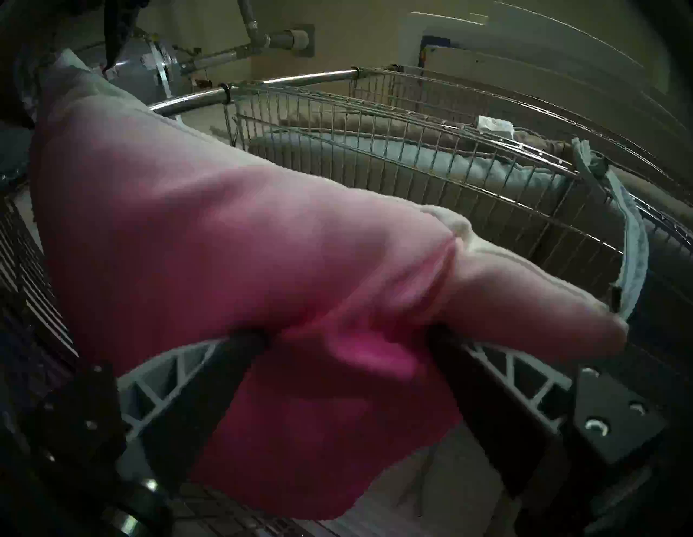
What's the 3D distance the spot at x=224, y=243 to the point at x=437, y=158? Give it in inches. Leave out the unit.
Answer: 11.0
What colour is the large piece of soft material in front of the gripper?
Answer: Pink
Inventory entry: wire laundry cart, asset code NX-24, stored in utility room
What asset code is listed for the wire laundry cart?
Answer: NX-24
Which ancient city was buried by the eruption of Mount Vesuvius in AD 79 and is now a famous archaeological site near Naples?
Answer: Pompeii
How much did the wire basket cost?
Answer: I can't tell the wire basket's price from a photo.
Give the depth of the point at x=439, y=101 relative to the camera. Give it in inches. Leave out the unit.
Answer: 30.0
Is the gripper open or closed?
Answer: The gripper is open, with its two fingers spread apart.
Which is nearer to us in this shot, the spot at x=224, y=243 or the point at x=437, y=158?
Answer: spot at x=224, y=243
